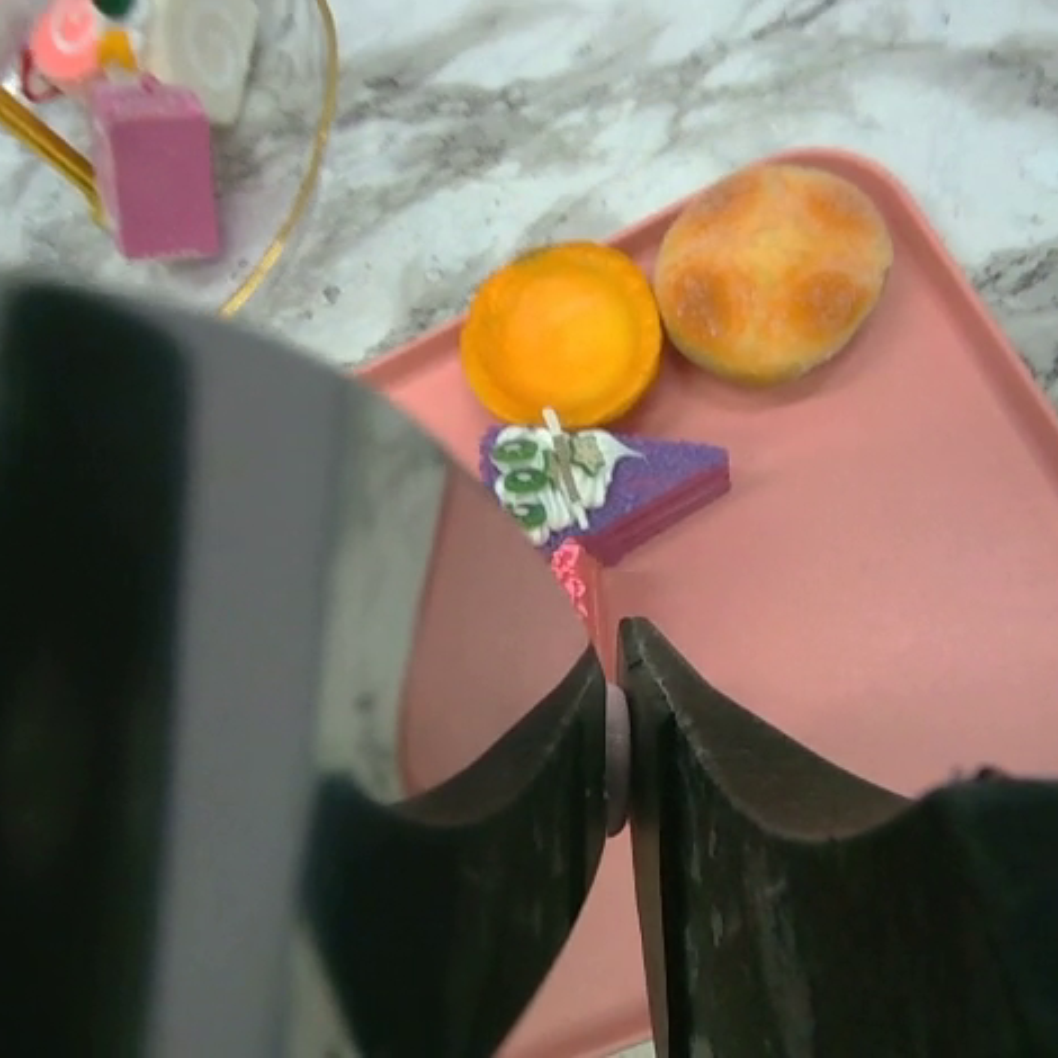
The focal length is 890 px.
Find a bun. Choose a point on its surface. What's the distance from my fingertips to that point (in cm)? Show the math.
Where the fingertips would meet: at (505, 640), depth ≈ 14.9 cm
Bun: at (770, 269), depth ≈ 24.3 cm
Forward = object depth - fingertip depth = 24.3 - 14.9 = 9.4 cm
Right of the fingertips ≈ 7.0 cm
Down from the fingertips ≈ -9.0 cm
Distance = √(forward² + right² + down²) = √(9.4² + 7.0² + (-9.0)²) = 14.8 cm
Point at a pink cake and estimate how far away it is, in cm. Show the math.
Position in the image: (151, 124)
Opposite edges: (147, 78), (161, 258)
Apparent size = √((161 - 147)² + (258 - 78)²) = 181 px
Real size ≈ 6.1 cm
Distance from the camera = focal length · real size / apparent size = 890 · 6.1 / 181 = 30.0 cm
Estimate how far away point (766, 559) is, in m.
0.260
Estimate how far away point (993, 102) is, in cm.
27.9
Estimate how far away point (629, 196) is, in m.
0.307
